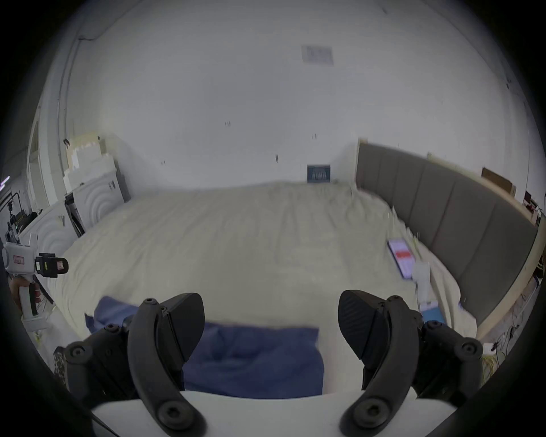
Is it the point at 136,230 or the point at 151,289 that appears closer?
the point at 151,289

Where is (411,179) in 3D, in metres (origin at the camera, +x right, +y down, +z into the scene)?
(0.543, -0.153, 0.470)

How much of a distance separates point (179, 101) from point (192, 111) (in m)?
0.155

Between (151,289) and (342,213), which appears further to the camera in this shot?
(342,213)

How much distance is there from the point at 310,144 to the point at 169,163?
1.163 metres

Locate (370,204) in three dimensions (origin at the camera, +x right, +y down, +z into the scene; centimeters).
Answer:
(47.6, -7.2, 70.4)

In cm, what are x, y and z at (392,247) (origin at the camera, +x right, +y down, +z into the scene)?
(40.3, 9.7, 44.6)

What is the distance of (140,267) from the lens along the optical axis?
0.436 m

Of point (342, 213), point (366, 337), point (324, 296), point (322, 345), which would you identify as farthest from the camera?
point (342, 213)

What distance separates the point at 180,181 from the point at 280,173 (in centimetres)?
85.6

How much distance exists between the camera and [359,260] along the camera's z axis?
1.425 ft

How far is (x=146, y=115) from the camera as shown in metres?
0.923

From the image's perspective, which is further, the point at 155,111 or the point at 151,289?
the point at 155,111

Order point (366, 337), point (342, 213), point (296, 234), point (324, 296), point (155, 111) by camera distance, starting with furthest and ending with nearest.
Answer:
point (155, 111)
point (342, 213)
point (296, 234)
point (324, 296)
point (366, 337)

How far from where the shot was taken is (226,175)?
1192 millimetres

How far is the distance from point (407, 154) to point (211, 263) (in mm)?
856

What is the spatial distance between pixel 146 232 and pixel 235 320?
2.098 ft

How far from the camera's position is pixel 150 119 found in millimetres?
948

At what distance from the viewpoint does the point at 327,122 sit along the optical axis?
3.184ft

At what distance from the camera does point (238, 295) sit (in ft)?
1.223

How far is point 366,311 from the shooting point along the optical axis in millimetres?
68

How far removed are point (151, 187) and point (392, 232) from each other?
182.7 centimetres

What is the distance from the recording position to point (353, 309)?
0.270 feet
